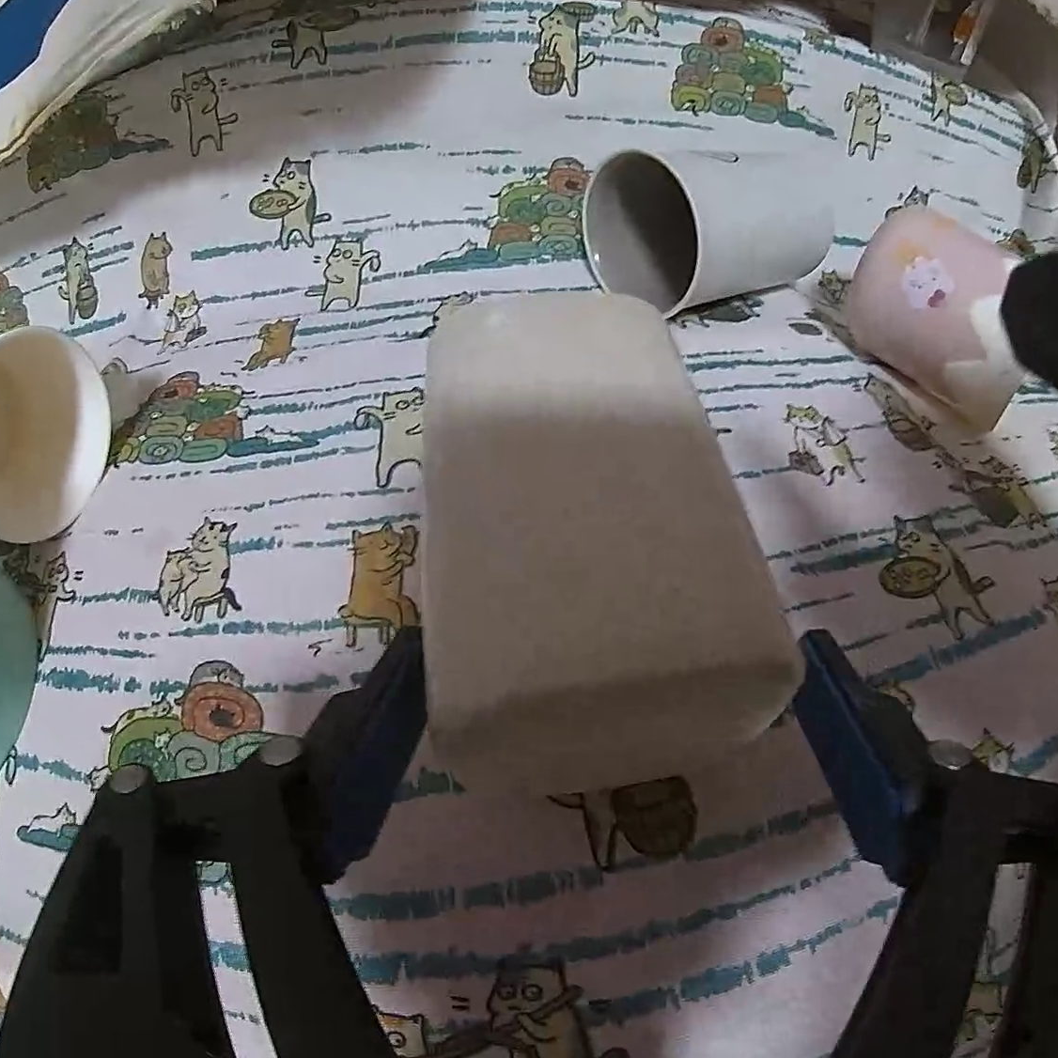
| true distance the pink cup near x=941, y=316 to the beige cup near x=583, y=504 | 7.9 inches. |
| the beige cup near x=583, y=504 or the pink cup near x=941, y=316 in front | The beige cup. |
| gripper opening for the beige cup near x=583, y=504 | 2.3 inches. |
